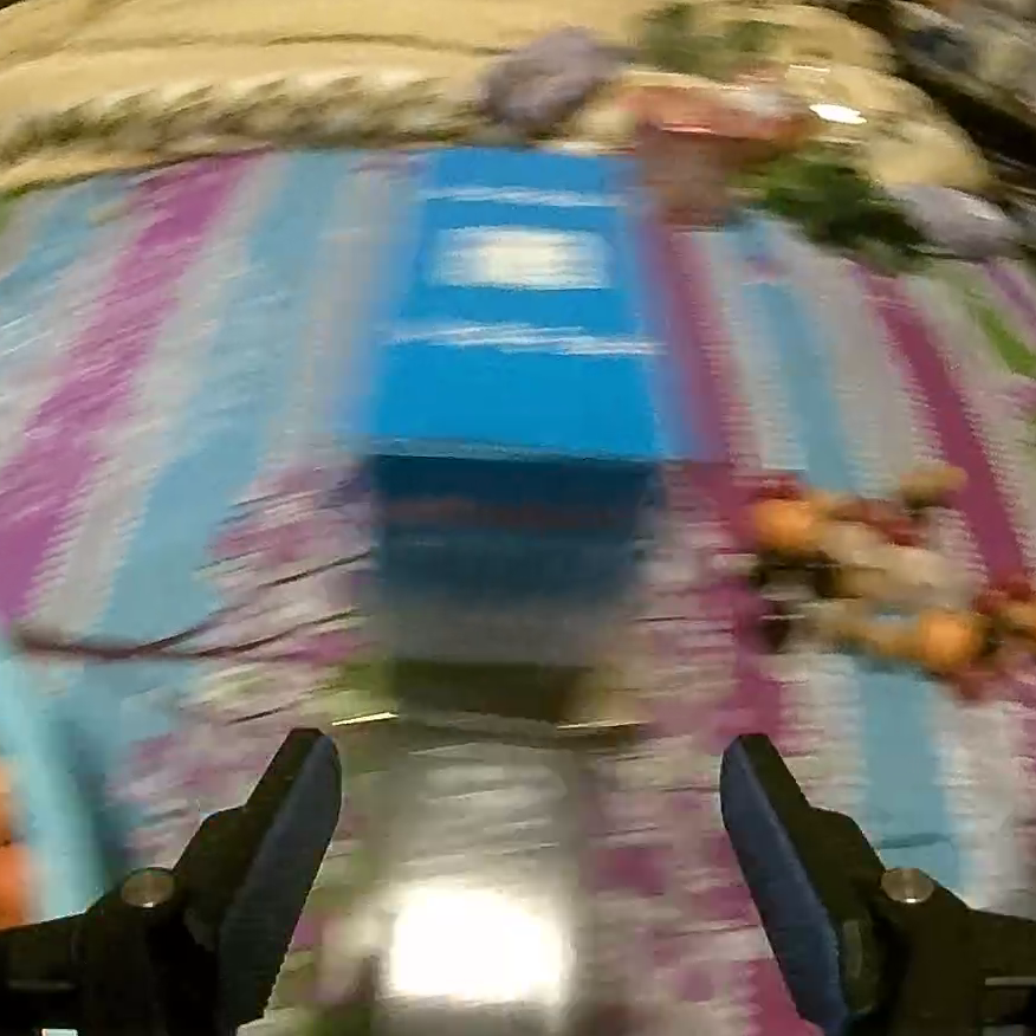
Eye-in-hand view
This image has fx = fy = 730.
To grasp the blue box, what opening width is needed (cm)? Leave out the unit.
7.4
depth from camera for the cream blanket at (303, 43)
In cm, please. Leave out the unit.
63.2
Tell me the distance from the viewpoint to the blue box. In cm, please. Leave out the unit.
18.7
